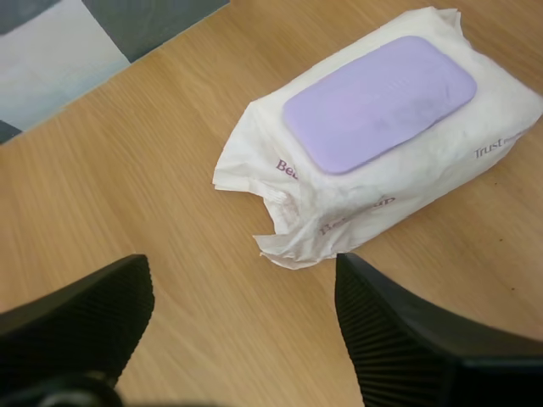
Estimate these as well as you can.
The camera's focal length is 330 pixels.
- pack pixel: (339,204)
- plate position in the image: Not in view
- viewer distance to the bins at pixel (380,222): Not found
